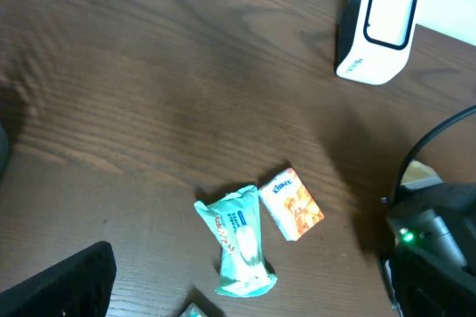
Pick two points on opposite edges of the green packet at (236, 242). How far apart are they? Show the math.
Physical size ≈ 10.8 cm
Opposite edges: (225, 197), (250, 296)
Size in pixels = sqrt((250 - 225)^2 + (296 - 197)^2) = 102 px
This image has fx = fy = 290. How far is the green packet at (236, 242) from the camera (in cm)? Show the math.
Depth = focal length * physical size / size in pixels = 290 * 10.8 / 102 = 30.7 cm
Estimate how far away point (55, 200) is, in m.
0.304
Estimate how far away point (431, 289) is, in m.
0.071
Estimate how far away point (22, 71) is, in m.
0.319
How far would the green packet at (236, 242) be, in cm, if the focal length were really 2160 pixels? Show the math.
Depth = focal length * physical size / size in pixels = 2160 * 10.8 / 102 = 228.7 cm
